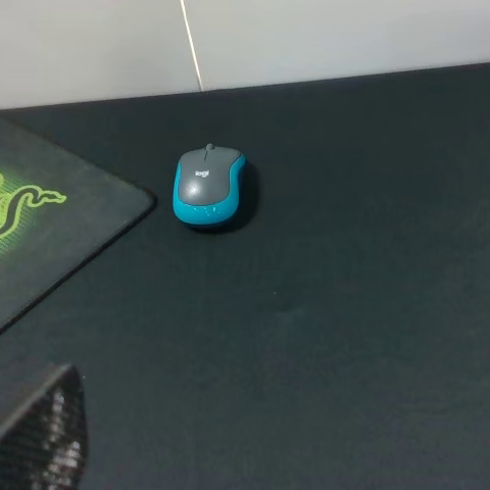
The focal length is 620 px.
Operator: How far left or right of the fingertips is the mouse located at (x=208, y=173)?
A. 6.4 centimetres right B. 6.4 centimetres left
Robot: B
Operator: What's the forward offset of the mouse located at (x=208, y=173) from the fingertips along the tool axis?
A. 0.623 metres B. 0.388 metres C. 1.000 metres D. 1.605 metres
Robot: B
